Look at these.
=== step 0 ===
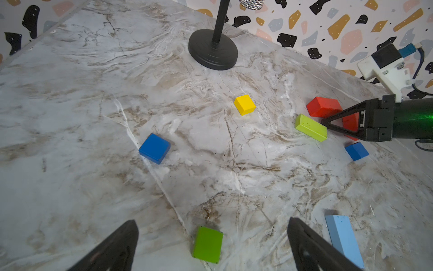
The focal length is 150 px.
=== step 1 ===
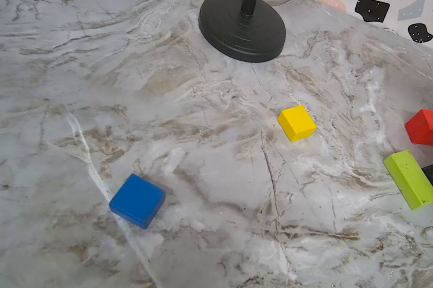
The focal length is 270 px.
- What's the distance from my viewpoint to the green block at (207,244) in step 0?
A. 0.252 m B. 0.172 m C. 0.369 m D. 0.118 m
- B. 0.172 m
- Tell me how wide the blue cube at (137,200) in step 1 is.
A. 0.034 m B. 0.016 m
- A. 0.034 m
